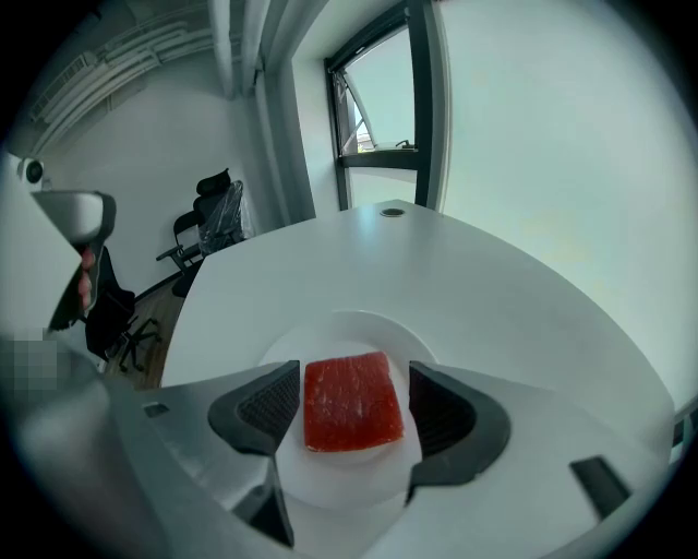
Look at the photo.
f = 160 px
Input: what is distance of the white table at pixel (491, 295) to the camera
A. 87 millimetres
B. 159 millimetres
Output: B
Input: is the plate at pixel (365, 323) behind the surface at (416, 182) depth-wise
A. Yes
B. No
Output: B
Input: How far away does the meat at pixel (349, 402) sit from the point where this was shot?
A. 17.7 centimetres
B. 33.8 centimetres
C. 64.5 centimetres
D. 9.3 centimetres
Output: D
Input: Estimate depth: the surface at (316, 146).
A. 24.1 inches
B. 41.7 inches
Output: B
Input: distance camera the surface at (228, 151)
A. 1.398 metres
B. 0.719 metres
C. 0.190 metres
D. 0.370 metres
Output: A
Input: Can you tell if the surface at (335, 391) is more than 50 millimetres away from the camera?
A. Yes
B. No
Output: A
